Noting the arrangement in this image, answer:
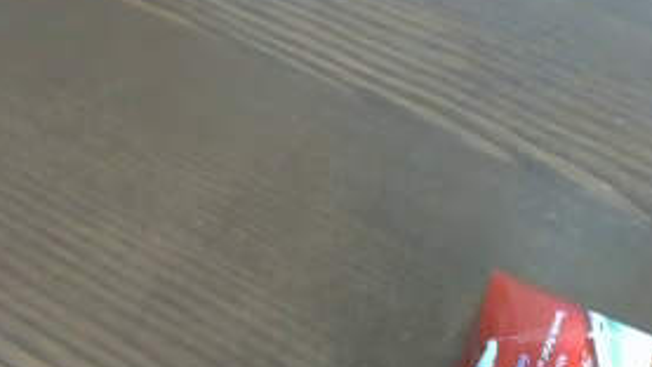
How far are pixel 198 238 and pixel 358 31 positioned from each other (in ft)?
0.48

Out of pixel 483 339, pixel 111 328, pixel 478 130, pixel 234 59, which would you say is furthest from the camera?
pixel 234 59

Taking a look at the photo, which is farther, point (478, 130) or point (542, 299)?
point (478, 130)

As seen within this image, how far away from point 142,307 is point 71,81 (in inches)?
4.79

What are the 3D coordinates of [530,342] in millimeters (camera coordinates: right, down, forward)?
(59, 46, 212)

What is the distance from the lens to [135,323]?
25.5 centimetres

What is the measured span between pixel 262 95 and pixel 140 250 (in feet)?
0.31

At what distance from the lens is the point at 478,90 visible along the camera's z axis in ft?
1.15

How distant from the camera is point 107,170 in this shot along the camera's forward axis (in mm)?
303

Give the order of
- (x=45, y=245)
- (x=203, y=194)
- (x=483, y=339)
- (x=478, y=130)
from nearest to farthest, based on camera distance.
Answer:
(x=483, y=339)
(x=45, y=245)
(x=203, y=194)
(x=478, y=130)

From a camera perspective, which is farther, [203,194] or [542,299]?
[203,194]

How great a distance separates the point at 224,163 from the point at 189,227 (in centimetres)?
3.5

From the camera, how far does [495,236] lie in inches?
11.30

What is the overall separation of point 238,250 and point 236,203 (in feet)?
0.07

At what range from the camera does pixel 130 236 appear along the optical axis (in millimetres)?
281

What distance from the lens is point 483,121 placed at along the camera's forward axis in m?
0.34

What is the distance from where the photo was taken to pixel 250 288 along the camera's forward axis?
0.873 ft

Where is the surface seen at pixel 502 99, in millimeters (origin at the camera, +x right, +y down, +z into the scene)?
(81, -38, 346)

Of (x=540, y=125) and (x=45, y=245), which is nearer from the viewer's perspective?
(x=45, y=245)

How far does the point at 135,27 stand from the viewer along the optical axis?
1.208ft

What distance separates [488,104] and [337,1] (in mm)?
100

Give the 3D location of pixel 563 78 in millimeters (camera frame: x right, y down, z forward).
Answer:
(114, -50, 361)

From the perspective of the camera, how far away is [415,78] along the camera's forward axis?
35.4cm
